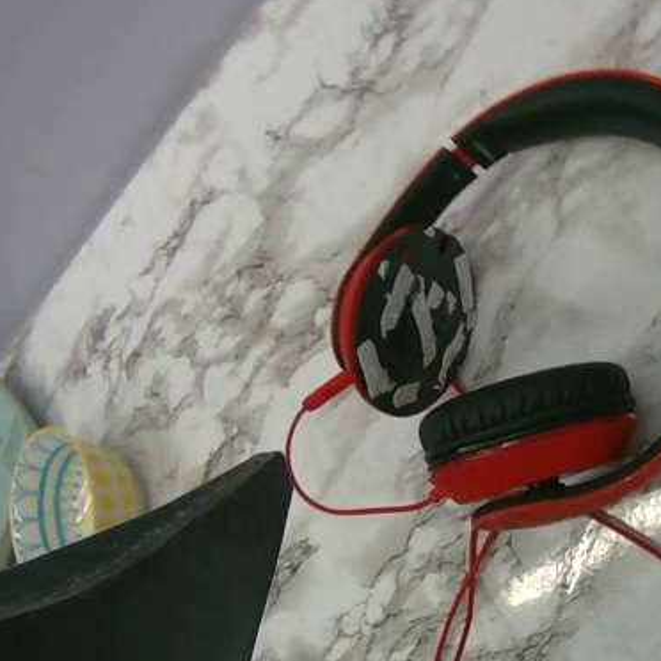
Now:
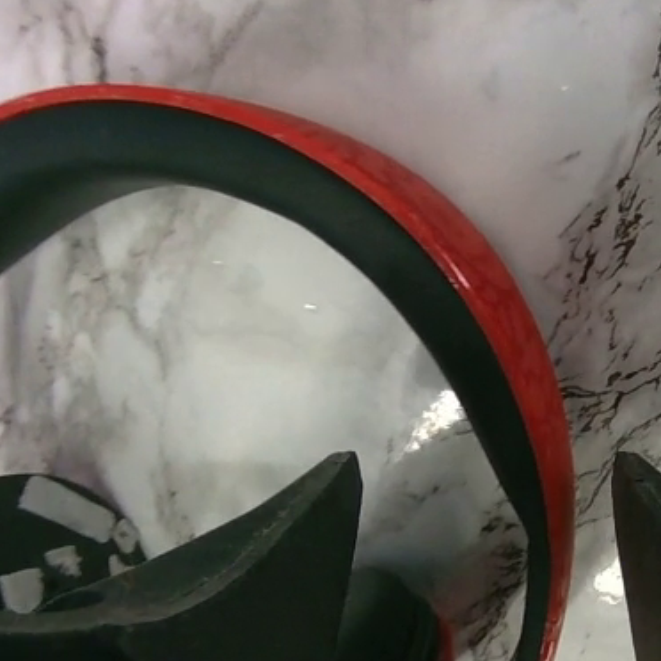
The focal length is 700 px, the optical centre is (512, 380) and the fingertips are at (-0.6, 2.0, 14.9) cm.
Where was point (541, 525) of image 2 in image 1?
out of view
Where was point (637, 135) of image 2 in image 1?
out of view
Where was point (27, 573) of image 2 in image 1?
[441, 291]
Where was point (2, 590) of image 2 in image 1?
[430, 287]
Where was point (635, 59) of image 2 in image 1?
out of view
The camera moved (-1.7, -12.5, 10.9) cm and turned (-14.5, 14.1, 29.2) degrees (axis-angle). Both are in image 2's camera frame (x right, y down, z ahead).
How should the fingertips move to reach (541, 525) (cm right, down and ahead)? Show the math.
Same point in image 1: out of view, so can't triangulate
Depth by eye ≈ 13.2 cm
Right of the camera = (x − centre x) × depth ÷ focal length = (541 − 512) × 13.2 ÷ 700 = 0.5 cm
Down from the camera = (y − centre y) × depth ÷ focal length = (525 − 380) × 13.2 ÷ 700 = 2.7 cm
Offset = (right, down, depth) − fingertips = (0.5, 2.7, 13.2) − (-0.6, 2.0, 14.9) = (1.1, 0.7, -1.7) cm
Is that point where the fingertips would close? yes
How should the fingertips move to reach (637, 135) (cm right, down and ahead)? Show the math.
Same point in image 1: out of view, so can't triangulate
Depth by eye ≈ 13.9 cm
Right of the camera = (x − centre x) × depth ÷ focal length = (637 − 512) × 13.9 ÷ 700 = 2.5 cm
Down from the camera = (y − centre y) × depth ÷ focal length = (135 − 380) × 13.9 ÷ 700 = -4.9 cm
Offset = (right, down, depth) − fingertips = (2.5, -4.9, 13.9) − (-0.6, 2.0, 14.9) = (3.1, -6.9, -1.0) cm
Is that point where the fingertips would close? no
